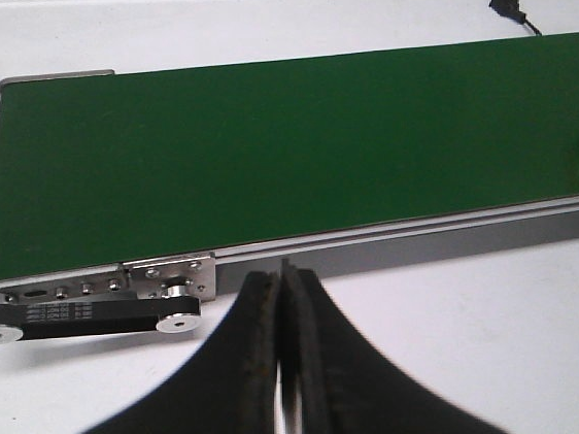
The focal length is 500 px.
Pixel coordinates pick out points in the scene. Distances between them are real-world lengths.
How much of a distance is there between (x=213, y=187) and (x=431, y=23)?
337mm

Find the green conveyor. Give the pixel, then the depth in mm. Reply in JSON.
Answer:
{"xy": [287, 161], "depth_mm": 333}

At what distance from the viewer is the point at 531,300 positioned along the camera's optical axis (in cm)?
37.6

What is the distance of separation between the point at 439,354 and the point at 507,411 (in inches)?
2.03

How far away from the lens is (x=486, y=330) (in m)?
0.36

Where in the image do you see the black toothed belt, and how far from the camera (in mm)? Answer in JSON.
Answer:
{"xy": [81, 315], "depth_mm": 281}

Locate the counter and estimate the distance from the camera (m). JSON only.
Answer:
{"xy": [483, 325], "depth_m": 0.363}

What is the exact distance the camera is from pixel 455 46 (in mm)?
402

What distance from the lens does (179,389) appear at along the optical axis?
0.233 ft

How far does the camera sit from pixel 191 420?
63 millimetres

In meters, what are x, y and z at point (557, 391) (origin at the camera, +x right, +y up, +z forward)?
(0.176, -0.114, 0.345)

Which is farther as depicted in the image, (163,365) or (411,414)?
(163,365)

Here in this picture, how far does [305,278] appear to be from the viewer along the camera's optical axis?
0.379ft

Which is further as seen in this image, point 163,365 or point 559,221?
point 559,221

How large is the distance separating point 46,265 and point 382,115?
0.24 m

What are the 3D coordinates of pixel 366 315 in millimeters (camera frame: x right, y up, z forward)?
(54, -69, 360)

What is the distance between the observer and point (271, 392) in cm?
8.3

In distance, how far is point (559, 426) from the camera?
334 mm

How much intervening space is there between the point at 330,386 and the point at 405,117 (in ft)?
1.03

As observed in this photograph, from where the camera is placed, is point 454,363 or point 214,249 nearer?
point 214,249
